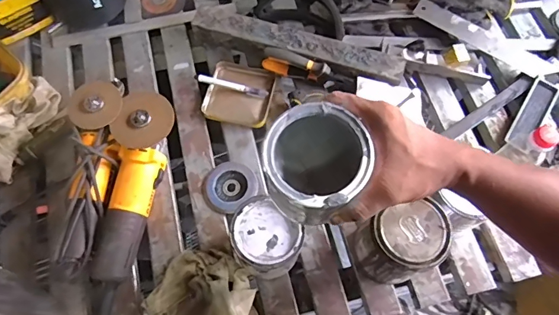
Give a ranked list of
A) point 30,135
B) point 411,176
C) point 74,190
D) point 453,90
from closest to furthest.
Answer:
point 411,176 → point 74,190 → point 30,135 → point 453,90

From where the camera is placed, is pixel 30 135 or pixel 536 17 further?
pixel 536 17

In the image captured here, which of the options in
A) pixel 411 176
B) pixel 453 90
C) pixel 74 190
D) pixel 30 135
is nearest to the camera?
pixel 411 176

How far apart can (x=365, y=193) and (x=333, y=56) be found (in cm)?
41.6

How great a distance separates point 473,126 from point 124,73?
0.662 m

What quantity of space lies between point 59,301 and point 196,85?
41.7 cm

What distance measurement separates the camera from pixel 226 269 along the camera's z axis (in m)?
0.628

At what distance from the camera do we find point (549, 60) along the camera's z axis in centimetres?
78.7

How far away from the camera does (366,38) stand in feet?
2.671

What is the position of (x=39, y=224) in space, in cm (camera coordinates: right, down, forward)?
(-39.1, 10.8, 69.1)

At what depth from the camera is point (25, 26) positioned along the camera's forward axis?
0.800 metres

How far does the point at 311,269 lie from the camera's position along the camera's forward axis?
2.149 feet

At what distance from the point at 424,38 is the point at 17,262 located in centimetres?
80.6

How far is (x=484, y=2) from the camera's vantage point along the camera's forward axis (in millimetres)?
814

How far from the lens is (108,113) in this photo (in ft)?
2.177

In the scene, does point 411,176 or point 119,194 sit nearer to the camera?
point 411,176

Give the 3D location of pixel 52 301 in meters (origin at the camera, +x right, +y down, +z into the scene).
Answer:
(-0.336, 0.214, 0.631)

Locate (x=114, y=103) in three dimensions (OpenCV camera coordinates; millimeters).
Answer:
(-260, -84, 669)

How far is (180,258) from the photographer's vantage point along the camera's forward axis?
634 mm

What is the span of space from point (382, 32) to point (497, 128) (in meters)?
0.277

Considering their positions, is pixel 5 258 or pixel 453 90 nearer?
pixel 5 258

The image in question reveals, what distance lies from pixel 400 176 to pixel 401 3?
573 mm

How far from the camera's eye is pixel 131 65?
803 mm
